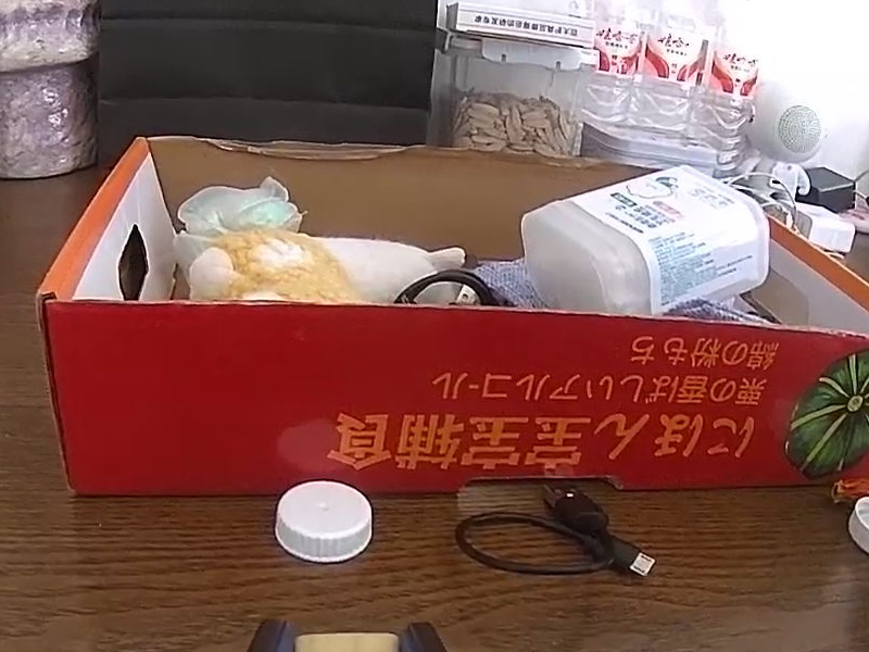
[request] Sharing only one half of the picture, right or left, which half would mostly show the orange-red cardboard box at <169, 395>?
[reply] Left
[request] To hold on to the orange-red cardboard box at <169, 395> for as long as possible while panning, which way should the camera go, right or left?
[reply] Left
